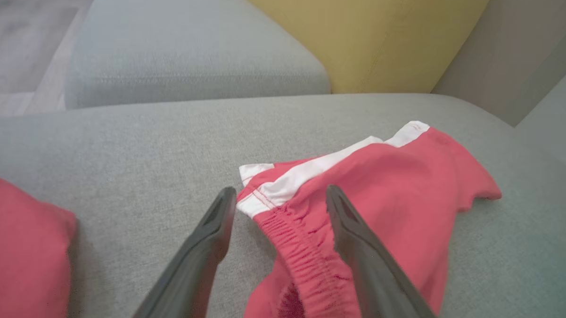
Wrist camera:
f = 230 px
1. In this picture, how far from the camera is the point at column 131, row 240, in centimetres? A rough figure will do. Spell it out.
Fourteen centimetres.
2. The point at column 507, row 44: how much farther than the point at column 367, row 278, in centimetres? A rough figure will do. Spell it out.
Forty-eight centimetres.
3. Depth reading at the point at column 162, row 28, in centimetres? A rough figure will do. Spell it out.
Forty-eight centimetres.
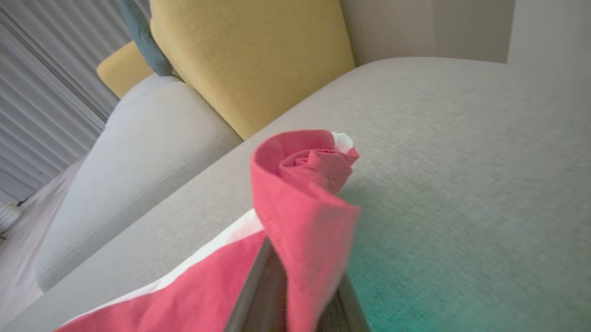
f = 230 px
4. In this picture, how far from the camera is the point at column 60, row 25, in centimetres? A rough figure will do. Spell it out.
Two hundred twenty-eight centimetres.
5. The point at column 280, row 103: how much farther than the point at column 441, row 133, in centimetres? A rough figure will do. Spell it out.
Twenty-seven centimetres.
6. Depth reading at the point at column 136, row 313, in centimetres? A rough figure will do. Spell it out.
Sixteen centimetres.
